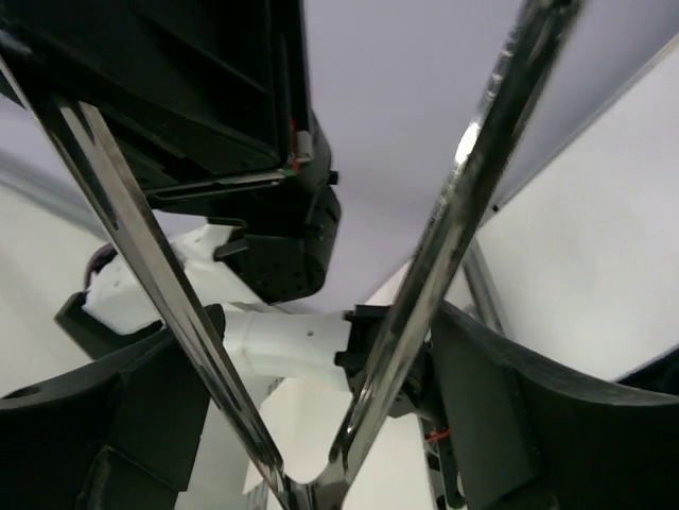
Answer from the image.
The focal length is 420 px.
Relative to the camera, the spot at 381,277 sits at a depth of 71 cm.
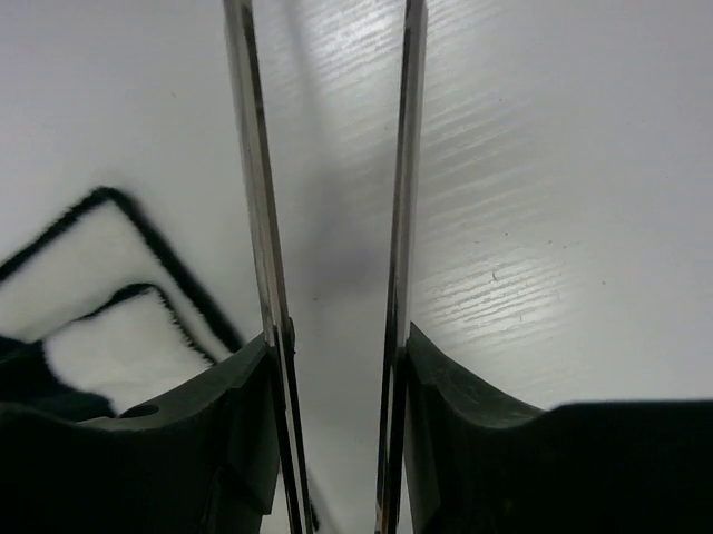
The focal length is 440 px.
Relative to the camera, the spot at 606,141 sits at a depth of 16 cm.
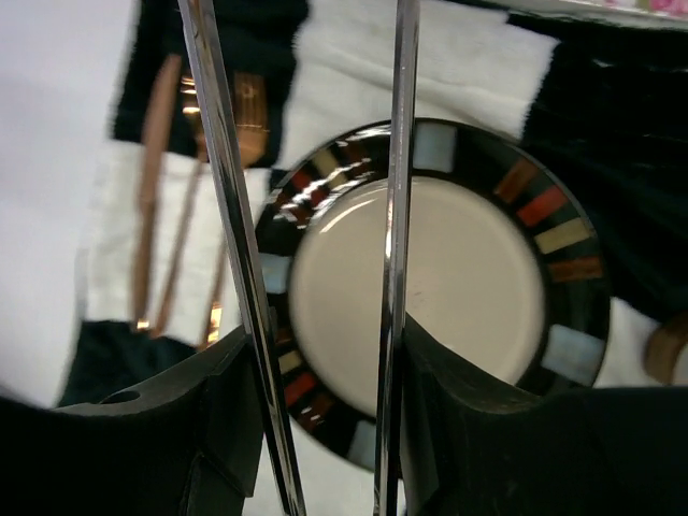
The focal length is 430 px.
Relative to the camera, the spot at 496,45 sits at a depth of 23 cm.
